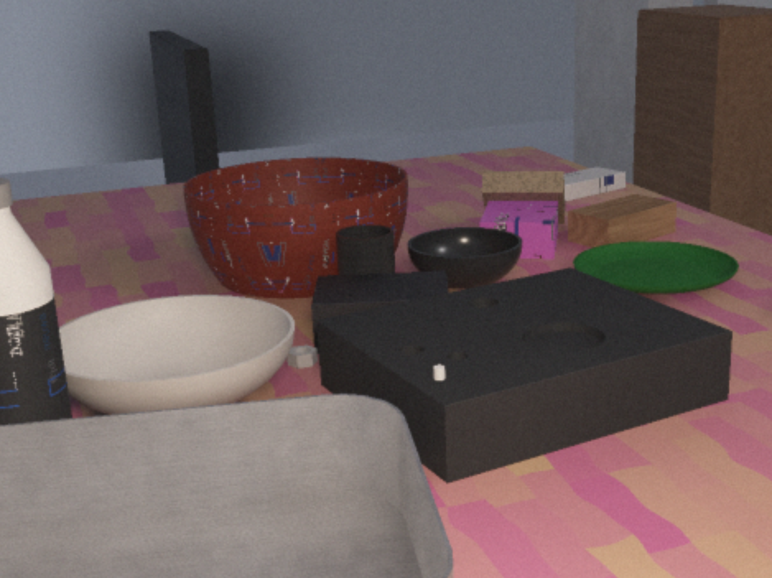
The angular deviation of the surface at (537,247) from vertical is 0°.
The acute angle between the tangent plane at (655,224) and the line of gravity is 0°.
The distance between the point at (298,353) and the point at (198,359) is 7.3 centimetres.
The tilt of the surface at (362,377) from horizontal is 90°.
